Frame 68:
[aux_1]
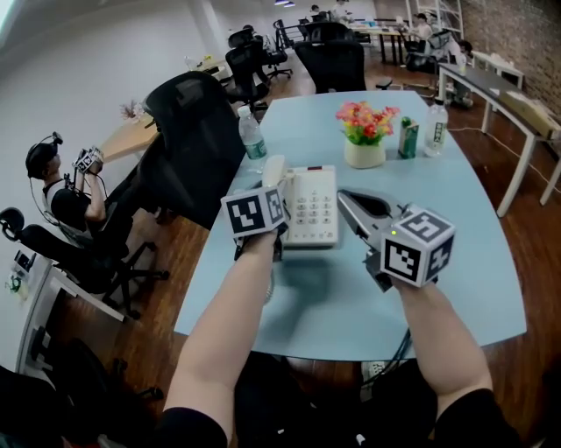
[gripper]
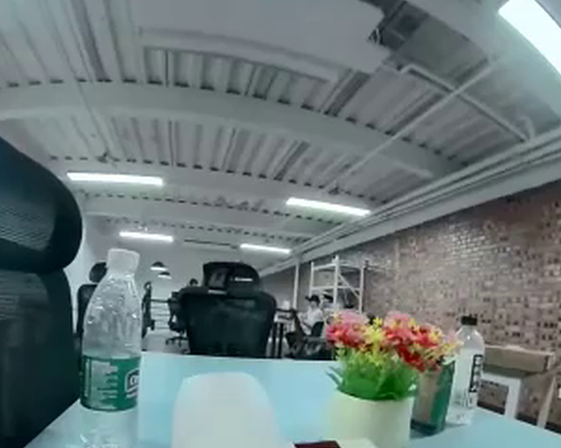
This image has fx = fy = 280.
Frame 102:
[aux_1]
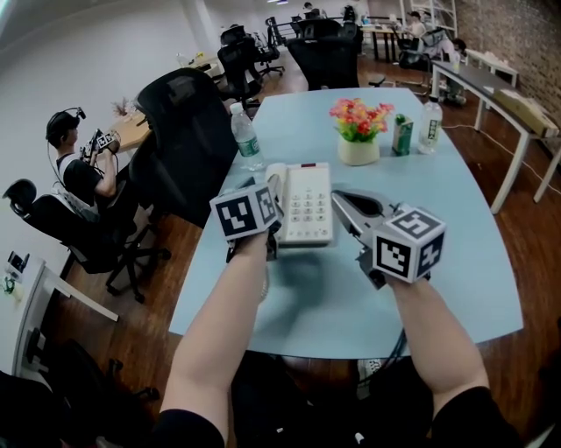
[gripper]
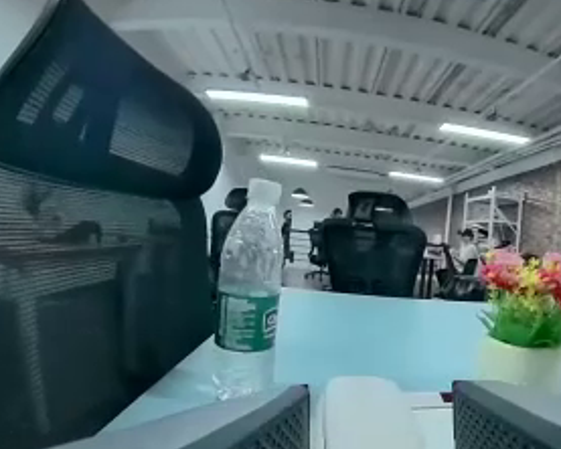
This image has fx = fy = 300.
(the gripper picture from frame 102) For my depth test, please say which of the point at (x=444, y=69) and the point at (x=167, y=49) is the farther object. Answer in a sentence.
Of the point at (x=444, y=69) and the point at (x=167, y=49), the more remote from the camera is the point at (x=167, y=49).
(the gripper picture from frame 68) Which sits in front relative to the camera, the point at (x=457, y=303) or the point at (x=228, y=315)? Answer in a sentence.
Between the point at (x=228, y=315) and the point at (x=457, y=303), the nearer to the camera turns out to be the point at (x=228, y=315).
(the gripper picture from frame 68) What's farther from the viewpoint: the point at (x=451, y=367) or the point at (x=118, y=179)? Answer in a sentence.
Of the point at (x=451, y=367) and the point at (x=118, y=179), the one farther from the camera is the point at (x=118, y=179).
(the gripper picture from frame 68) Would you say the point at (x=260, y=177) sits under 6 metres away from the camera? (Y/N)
Y
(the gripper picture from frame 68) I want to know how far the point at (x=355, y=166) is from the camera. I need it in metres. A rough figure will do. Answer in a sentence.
Along the camera's viewing axis, the point at (x=355, y=166) is 3.6 metres out.
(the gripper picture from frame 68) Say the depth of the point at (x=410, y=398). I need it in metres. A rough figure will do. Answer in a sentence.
The estimated depth of the point at (x=410, y=398) from the camera is 0.3 metres.
